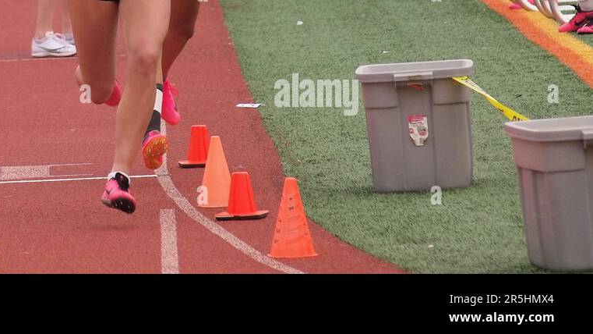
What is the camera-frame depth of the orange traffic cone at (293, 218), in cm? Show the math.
Opposite edges: (291, 177), (291, 259)
Actual size across the line of sight ≈ 30.5 cm
Size in pixels = 259 - 177 = 82 px
Focal length ≈ 1710 px
Depth = focal length · actual size / size in pixels = 1710 · 30.5 / 82 = 636.0 cm
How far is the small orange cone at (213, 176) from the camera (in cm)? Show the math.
Opposite edges: (219, 136), (210, 209)
Actual size across the line of sight ≈ 30.9 cm
Size in pixels = √((219 - 210)² + (209 - 136)²) = 74 px
Depth = focal length · actual size / size in pixels = 1710 · 30.9 / 74 = 714.0 cm
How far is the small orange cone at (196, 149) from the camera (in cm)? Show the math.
Opposite edges: (204, 125), (190, 168)
Actual size across the line of sight ≈ 21.2 cm
Size in pixels = √((204 - 190)² + (168 - 125)²) = 45 px
Depth = focal length · actual size / size in pixels = 1710 · 21.2 / 45 = 805.6 cm
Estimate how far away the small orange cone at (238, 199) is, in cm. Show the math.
Opposite edges: (216, 215), (267, 215)
Actual size across the line of sight ≈ 20.8 cm
Size in pixels = 267 - 216 = 51 px
Depth = focal length · actual size / size in pixels = 1710 · 20.8 / 51 = 697.4 cm
